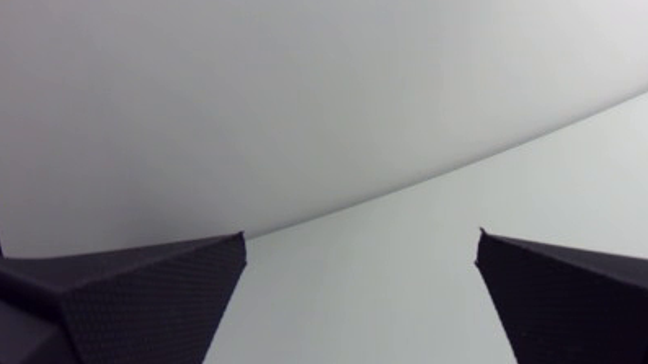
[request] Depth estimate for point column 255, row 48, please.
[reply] 0.736 metres
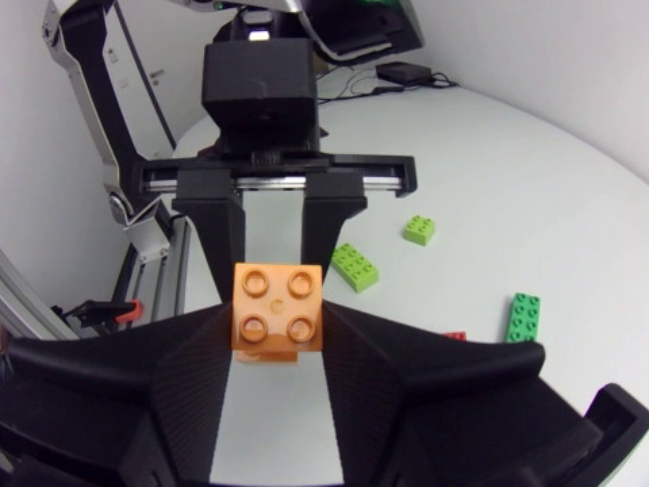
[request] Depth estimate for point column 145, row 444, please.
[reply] 0.032 metres
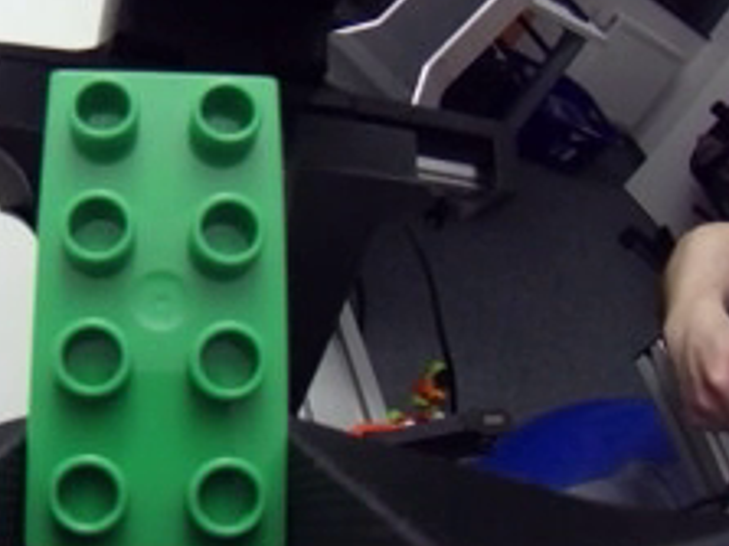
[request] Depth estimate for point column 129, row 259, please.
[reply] 0.090 metres
